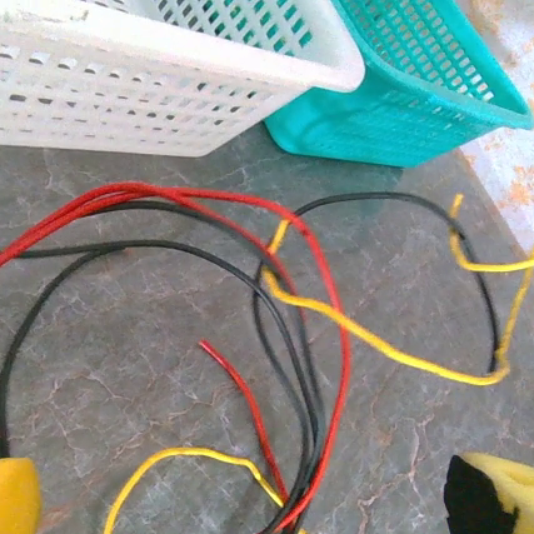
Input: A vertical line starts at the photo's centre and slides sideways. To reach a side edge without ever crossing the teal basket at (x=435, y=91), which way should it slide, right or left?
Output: left
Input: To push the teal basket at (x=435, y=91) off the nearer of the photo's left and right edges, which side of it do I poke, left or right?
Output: left
